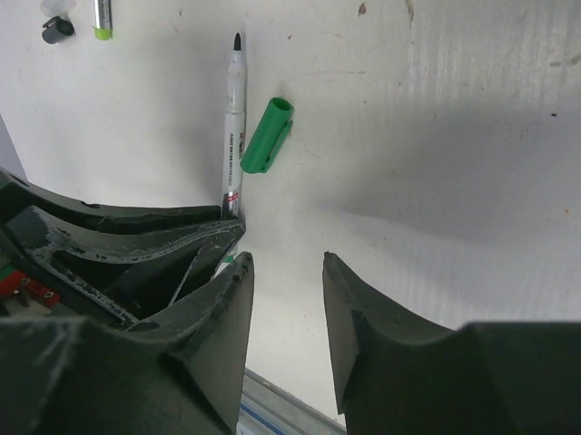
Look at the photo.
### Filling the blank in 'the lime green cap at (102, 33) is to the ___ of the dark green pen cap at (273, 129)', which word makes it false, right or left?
right

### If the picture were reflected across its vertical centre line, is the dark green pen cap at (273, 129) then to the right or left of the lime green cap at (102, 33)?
left

